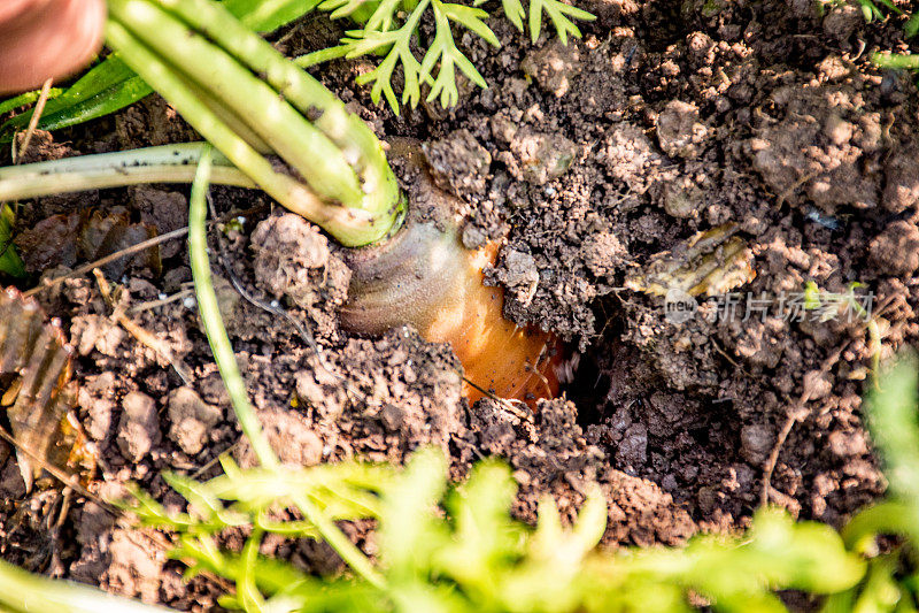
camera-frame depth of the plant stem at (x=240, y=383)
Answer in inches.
about 6.0 inches
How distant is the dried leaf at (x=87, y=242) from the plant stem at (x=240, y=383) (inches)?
about 2.2 inches
